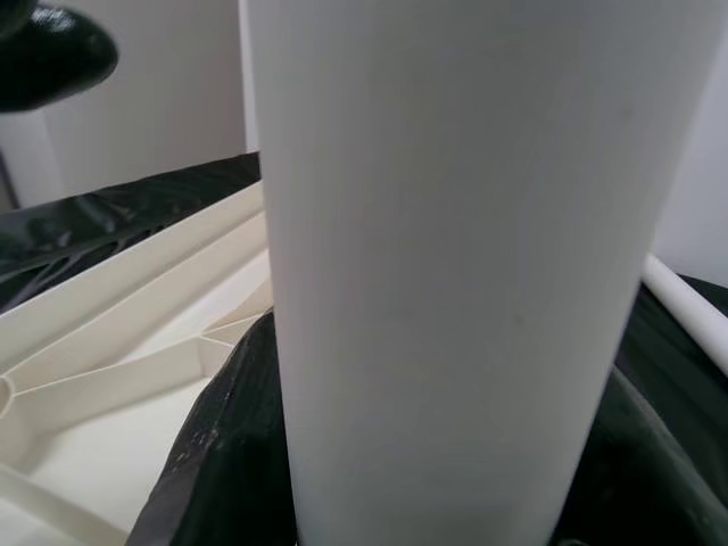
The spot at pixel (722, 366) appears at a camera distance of 12.8 inches.
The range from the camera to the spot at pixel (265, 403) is 2.4 inches.
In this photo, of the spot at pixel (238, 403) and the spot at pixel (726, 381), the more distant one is the spot at pixel (726, 381).
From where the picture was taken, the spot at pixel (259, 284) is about 14.9 inches away.
